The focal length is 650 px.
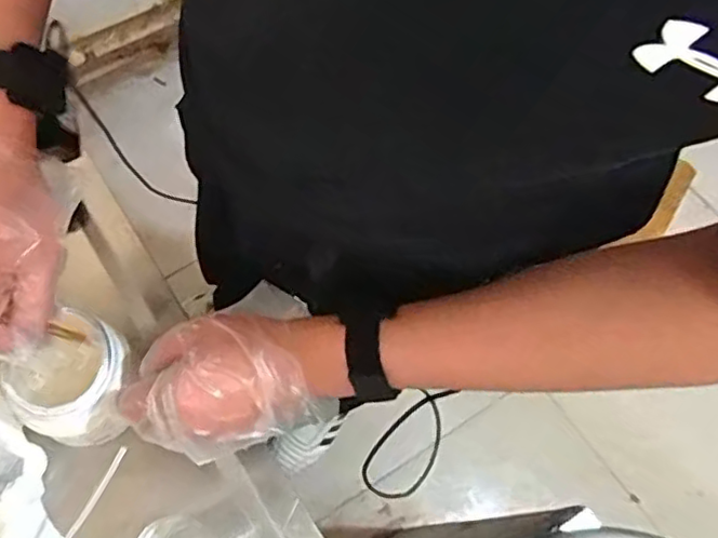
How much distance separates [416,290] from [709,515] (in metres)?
1.189

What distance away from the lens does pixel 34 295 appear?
357mm

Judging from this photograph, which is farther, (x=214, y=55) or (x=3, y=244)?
(x=214, y=55)

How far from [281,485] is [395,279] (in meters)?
0.230

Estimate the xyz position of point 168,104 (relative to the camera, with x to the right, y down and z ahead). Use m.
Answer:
(-0.566, -0.489, 1.857)

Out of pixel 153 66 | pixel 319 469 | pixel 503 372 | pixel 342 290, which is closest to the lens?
pixel 503 372

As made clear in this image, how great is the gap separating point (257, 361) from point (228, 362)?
0.061 feet

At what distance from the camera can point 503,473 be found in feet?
4.449

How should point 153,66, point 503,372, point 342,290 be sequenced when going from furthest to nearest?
point 153,66 > point 342,290 > point 503,372

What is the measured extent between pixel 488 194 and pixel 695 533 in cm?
119.6

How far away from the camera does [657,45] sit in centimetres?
20.0

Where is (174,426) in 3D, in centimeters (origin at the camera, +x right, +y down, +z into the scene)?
(-12.0, 10.2, 41.4)

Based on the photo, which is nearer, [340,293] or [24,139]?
[24,139]

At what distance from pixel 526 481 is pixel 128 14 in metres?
1.301

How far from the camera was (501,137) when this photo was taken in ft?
1.312

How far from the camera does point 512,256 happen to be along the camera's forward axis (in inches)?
16.62

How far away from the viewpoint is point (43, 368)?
473mm

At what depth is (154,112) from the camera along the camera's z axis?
71.83 inches

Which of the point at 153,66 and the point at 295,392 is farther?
the point at 153,66

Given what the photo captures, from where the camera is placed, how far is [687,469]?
1410mm

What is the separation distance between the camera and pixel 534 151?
397 mm

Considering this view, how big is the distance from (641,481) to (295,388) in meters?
1.178

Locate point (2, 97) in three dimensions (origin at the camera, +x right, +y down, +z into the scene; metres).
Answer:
(-0.198, -0.095, 0.334)
